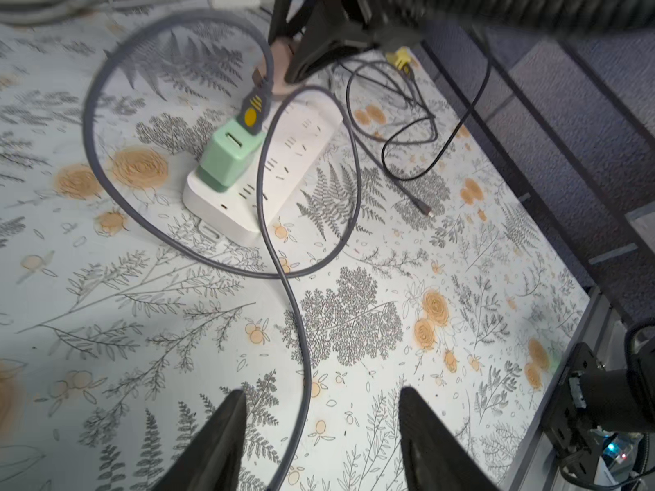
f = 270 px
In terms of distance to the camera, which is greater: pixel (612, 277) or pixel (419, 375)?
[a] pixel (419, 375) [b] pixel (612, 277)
b
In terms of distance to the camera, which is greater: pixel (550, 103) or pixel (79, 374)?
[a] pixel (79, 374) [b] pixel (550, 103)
b
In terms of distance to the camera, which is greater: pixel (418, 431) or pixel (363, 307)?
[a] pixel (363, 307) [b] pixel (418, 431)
a
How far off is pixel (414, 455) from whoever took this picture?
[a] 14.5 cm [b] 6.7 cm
b
